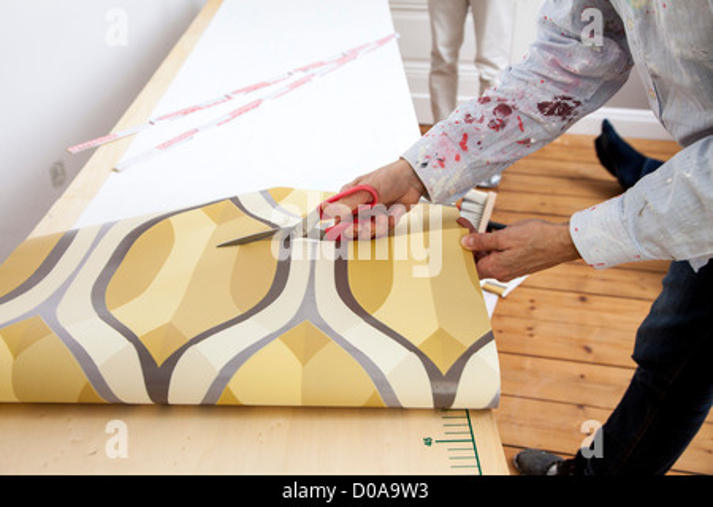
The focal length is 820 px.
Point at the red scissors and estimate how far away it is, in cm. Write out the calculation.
Position in the image: (314, 221)
Endpoints: (219, 246), (377, 200)
Span in pixels = sqrt((377 - 219)^2 + (246 - 200)^2) = 165 px
Real span ≈ 23.0 cm
Depth = focal length * real span / span in pixels = 820 * 23.0 / 165 = 114.3 cm
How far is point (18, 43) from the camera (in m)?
1.49
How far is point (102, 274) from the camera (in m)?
1.08
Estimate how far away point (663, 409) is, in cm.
135.7
